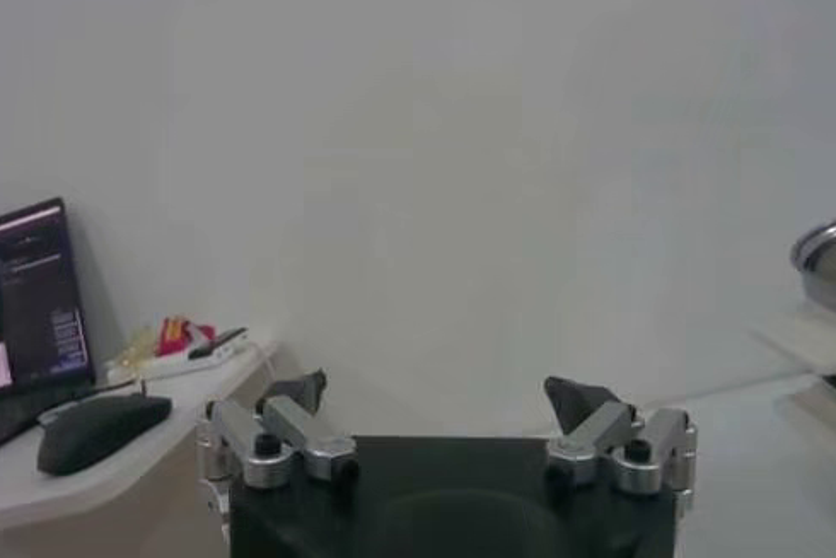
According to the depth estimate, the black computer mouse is 451 millimeters from the camera.
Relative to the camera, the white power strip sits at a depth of 657 millimeters.
